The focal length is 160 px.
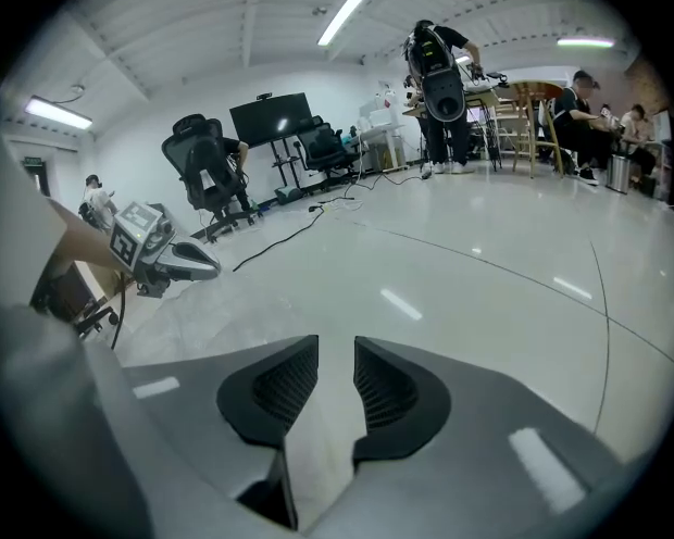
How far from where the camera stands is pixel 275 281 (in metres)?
0.386

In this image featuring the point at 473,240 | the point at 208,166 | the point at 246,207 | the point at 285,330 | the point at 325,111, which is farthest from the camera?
the point at 325,111

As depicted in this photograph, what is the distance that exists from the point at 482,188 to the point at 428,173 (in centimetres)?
66.0

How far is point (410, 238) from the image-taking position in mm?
386

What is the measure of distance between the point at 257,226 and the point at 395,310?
4.210 ft

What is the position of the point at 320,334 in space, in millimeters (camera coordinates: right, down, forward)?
(-24, 93, 227)

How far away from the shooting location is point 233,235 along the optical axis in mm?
1239

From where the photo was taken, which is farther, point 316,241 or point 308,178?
point 308,178

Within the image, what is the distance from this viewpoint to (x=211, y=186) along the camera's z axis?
3.551ft

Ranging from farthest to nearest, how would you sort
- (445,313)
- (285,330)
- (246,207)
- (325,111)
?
(325,111) → (246,207) → (285,330) → (445,313)

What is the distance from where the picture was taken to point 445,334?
17.1cm

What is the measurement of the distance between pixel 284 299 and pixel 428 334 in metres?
0.259

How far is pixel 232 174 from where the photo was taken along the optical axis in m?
1.151

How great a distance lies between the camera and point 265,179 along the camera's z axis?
246.4 centimetres

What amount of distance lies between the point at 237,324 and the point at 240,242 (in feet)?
2.431

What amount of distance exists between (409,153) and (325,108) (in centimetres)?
232.3

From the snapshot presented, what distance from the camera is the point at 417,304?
0.220 m

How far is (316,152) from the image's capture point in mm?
2093

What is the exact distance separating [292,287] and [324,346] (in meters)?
0.170

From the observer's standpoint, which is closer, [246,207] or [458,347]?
[458,347]

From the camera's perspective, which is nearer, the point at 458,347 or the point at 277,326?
the point at 458,347

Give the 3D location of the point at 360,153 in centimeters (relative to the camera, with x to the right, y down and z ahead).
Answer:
(39.1, -191.0, 233.7)

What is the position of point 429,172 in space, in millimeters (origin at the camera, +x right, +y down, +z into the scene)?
(801, -826, 1162)
